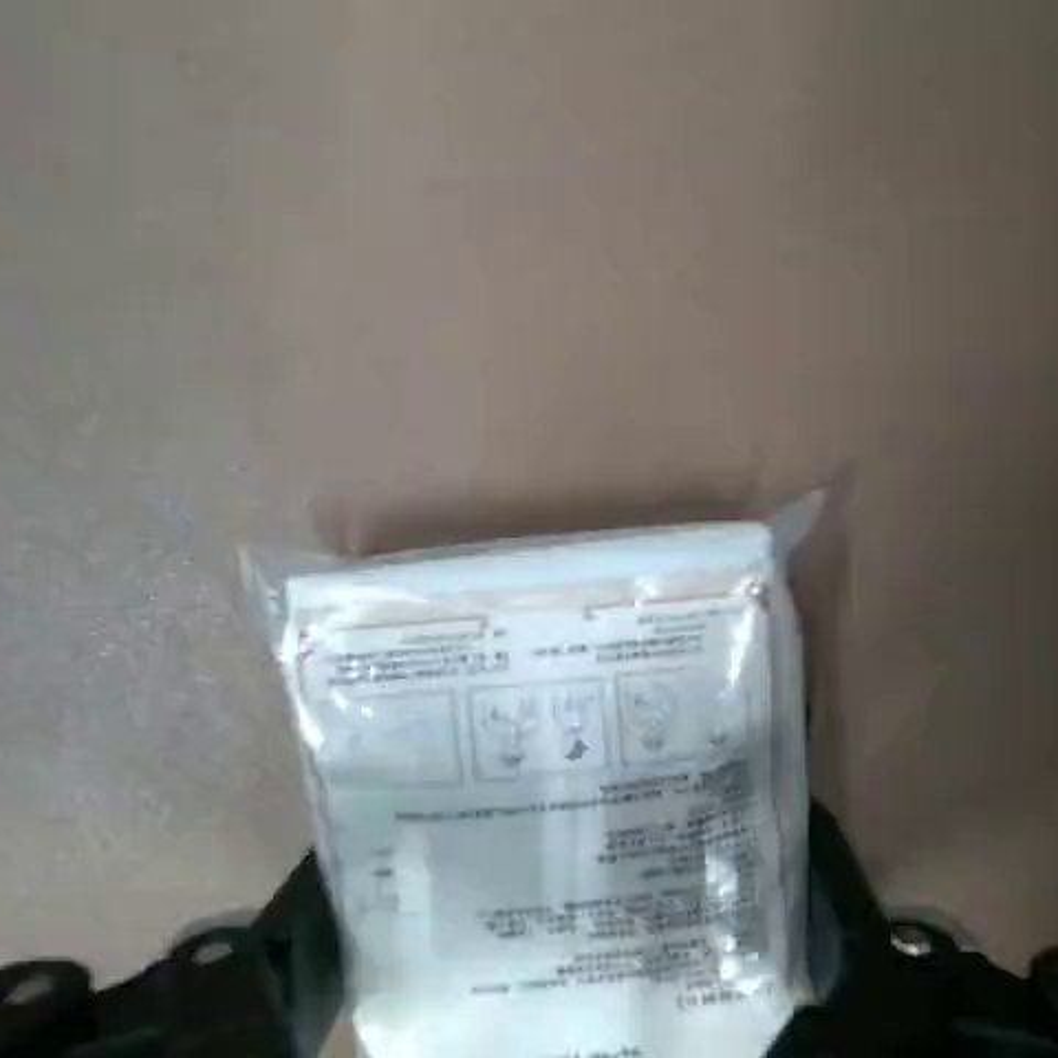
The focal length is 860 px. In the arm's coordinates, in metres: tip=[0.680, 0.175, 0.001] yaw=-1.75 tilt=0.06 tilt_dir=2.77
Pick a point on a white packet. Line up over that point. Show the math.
White packet: pixel (556, 774)
Where the gripper would land: (591, 831)
Gap right in the picture ≈ -0.001 m
Gap up in the picture ≈ 0.029 m
Picture right, in the arm's axes = (cos(yaw), sin(yaw)) = (cos(-1.75), sin(-1.75)) = (-0.178, -0.984)
Picture up, in the arm's axes = (-sin(yaw), cos(yaw)) = (0.984, -0.178)
Move = gap right × picture right + gap up × picture up = -0.001 × (-0.178, -0.984) + 0.029 × (0.984, -0.178) = (0.029, -0.004) m
New position = tip + move = (0.680, 0.175) + (0.029, -0.004) = (0.709, 0.171) m
Distance to move = √(0.029² + (-0.004)²) = 0.029 m
Lined up before moving (within 0.02 m)? 0.029 ≥ 0.02, so no
